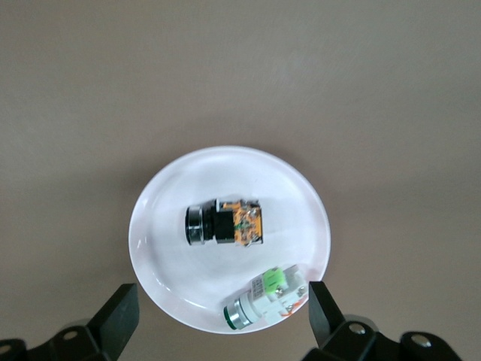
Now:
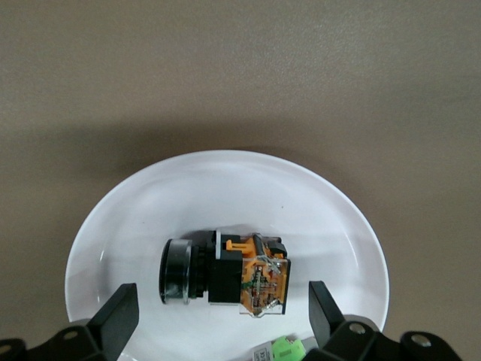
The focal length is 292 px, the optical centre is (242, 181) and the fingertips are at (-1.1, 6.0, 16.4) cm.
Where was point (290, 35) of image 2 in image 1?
[245, 77]
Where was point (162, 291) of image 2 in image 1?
[188, 238]
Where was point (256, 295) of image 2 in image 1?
[244, 233]
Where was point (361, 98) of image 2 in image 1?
[293, 108]
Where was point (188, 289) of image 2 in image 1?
[203, 235]
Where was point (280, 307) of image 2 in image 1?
[260, 239]
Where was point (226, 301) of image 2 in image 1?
[226, 238]
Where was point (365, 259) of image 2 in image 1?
[311, 207]
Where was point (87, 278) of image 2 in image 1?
[141, 237]
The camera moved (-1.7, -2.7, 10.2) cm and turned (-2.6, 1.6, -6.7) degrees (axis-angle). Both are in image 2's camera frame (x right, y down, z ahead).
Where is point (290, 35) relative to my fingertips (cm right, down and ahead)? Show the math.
Same point in image 1: (245, 77)
Lens distortion: small
Without the rotation = (245, 77) rotated by (2.6, -1.6, 6.7) degrees = (250, 63)
Disparity in x = 250 - 290 = -40 px
Pixels from centre = 250 - 242 = 8 px
Depth = (focal length * move right - pixels from centre * move ahead) / disparity = (292 * (-1.7) - 8 * 10.2) / (-40) = (-496.4 - 81.6) / (-40) = -578 / (-40) = 14.4 cm
Right of the camera = (x - centre x) * depth / focal length = (290 - 242) * 14.4 / 292 = 2.4 cm
Down from the camera = (y - centre y) * depth / focal length = (35 - 181) * 14.4 / 292 = -7.2 cm
From the fingertips = (right, down, depth) - fingertips = (2.4, -7.2, 14.4) - (-1.1, 6.0, 16.4) = (3.5, -13.2, -2.0) cm
If I closed now, would that point be between the fingertips? no
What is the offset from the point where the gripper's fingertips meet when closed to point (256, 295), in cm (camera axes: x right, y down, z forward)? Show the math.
Same point in image 1: (244, 233)
Lens distortion: small
Without the rotation = (244, 233) rotated by (2.6, -1.6, 6.7) degrees = (231, 219)
Disparity in y = 219 - 295 = -76 px
Pixels from centre = 219 - 181 = 38 px
Depth = (focal length * move down - pixels from centre * move ahead) / disparity = (292 * (-2.7) - 38 * 10.2) / (-76) = (-788.4 - 387.6) / (-76) = -1176 / (-76) = 15.5 cm
Right of the camera = (x - centre x) * depth / focal length = (256 - 242) * 15.5 / 292 = 0.7 cm
Down from the camera = (y - centre y) * depth / focal length = (295 - 181) * 15.5 / 292 = 6.1 cm
From the fingertips = (right, down, depth) - fingertips = (0.7, 6.1, 15.5) - (-1.1, 6.0, 16.4) = (1.8, 0.1, -0.9) cm
If I closed now, would that point be between the fingertips? yes
